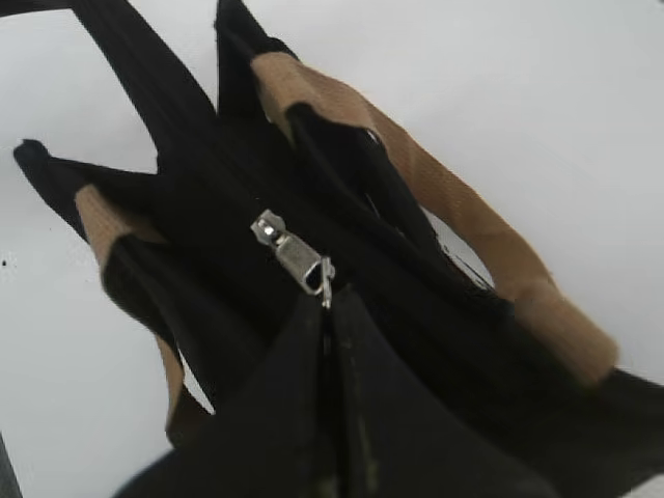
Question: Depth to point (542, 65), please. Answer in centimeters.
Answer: 36.3 cm

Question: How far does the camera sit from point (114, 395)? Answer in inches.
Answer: 13.5 in

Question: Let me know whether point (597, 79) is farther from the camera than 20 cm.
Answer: Yes

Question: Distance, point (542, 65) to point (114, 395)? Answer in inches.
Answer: 14.6 in

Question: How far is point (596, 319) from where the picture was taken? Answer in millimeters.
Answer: 288 mm

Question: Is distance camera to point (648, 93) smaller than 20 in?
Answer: Yes

